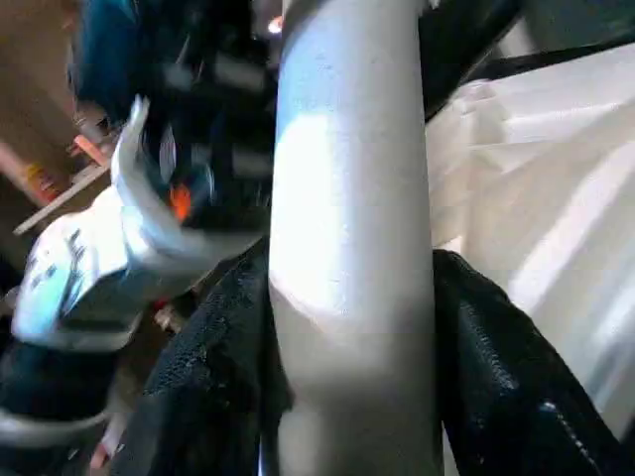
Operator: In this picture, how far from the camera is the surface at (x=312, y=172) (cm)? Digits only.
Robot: 8.7
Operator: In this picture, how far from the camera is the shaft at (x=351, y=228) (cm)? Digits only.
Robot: 8.1
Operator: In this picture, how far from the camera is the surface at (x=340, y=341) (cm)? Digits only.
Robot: 7.6
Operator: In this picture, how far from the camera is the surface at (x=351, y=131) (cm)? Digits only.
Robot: 8.7
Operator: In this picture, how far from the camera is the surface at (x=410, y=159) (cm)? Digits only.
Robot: 8.9
